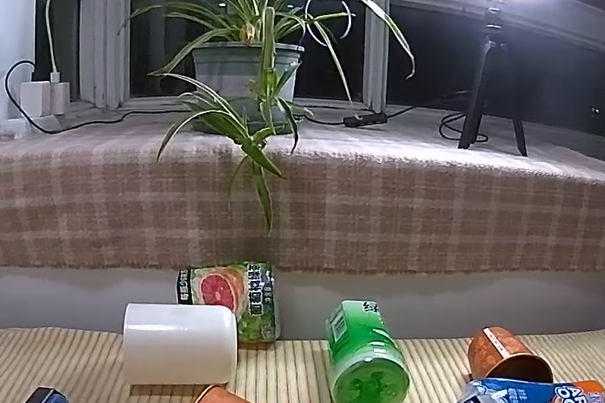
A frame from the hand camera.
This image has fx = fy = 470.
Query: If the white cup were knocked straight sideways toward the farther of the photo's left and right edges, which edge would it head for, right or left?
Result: right
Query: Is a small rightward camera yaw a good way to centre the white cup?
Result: no
